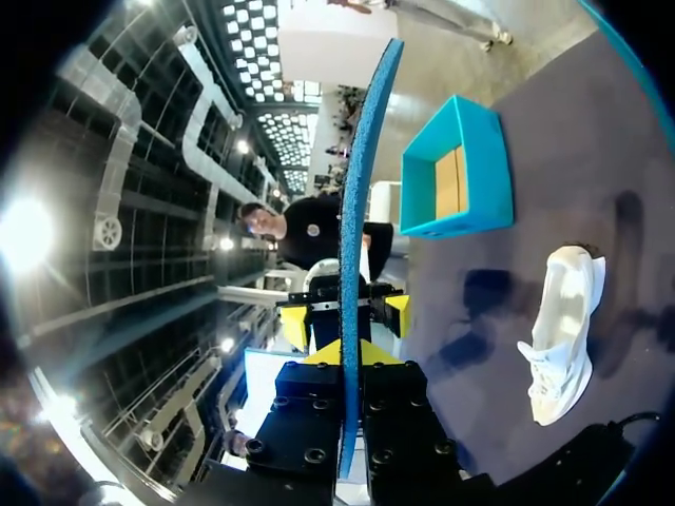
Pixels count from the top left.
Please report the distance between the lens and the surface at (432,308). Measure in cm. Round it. It's roughly 72 centimeters from the lens.
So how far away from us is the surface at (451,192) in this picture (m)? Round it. Close to 0.63 meters.
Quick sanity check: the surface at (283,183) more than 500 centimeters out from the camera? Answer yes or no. yes
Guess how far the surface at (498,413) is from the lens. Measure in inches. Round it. Maybe 13 inches.
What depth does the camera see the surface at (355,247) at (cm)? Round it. Depth: 8 centimeters.
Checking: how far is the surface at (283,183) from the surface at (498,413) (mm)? approx 8218 millimeters
